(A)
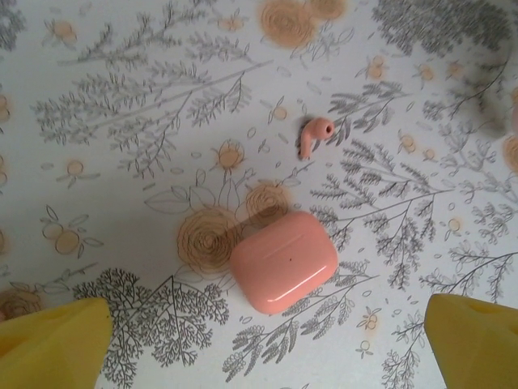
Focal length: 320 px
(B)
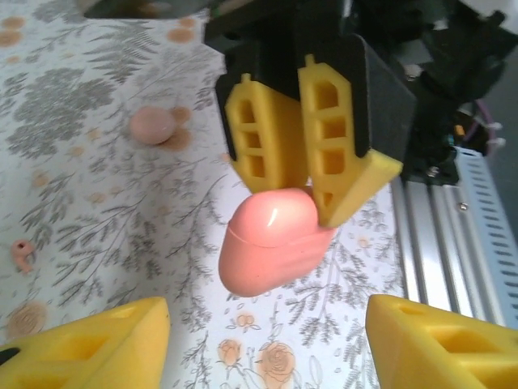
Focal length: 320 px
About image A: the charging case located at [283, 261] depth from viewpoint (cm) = 17.3
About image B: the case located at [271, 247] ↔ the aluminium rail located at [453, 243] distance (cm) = 29.4
